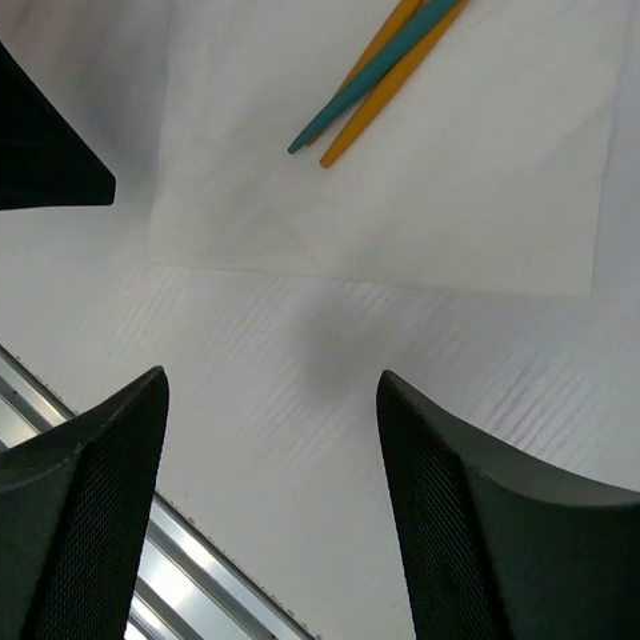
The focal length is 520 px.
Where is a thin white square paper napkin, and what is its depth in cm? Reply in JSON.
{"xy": [470, 187], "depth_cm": 22.5}
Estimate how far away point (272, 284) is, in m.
0.251
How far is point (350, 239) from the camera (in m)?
0.240
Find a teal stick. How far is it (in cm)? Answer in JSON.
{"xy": [334, 110], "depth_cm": 23.4}
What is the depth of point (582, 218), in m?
0.214
